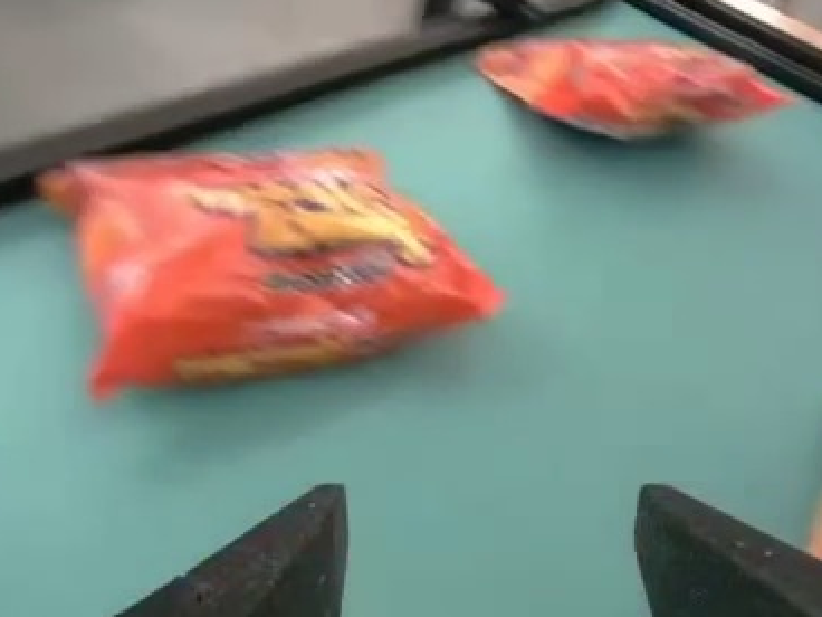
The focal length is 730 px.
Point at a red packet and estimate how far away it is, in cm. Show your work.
Location: (266, 262)
Endpoints: (84, 279), (445, 233)
Size in pixels = sqrt((445 - 84)**2 + (279 - 233)**2) = 364 px
Physical size ~ 13.5 cm
Depth = focal length * physical size / size in pixels = 730 * 13.5 / 364 = 27.1 cm
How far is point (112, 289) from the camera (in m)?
0.24
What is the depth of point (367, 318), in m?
0.27
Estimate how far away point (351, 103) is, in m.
0.41
